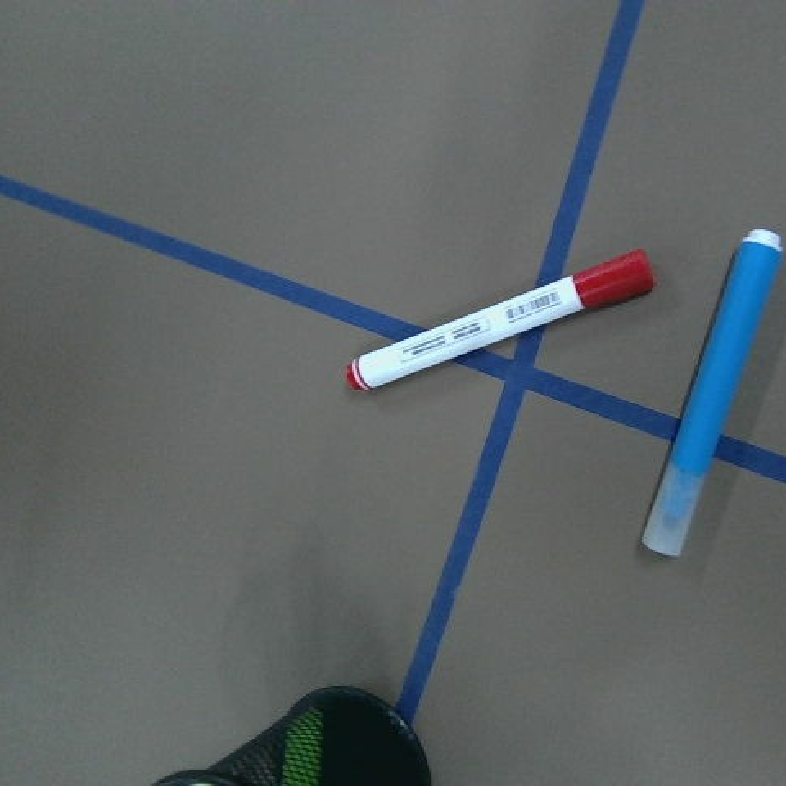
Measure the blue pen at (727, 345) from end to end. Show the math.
True span ≈ 13.4 cm
Edge pixels: (659, 553), (766, 231)
Span in pixels = √((766 − 659)² + (553 − 231)²) = 339 px
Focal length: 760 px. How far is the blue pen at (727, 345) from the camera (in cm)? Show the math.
Depth = focal length × true span / span in pixels = 760 × 13.4 / 339 = 30.0 cm
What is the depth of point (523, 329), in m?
0.322
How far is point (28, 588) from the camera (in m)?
0.418
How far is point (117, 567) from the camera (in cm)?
39.9
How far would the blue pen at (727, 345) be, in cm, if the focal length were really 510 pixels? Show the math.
Depth = focal length × true span / span in pixels = 510 × 13.4 / 339 = 20.2 cm
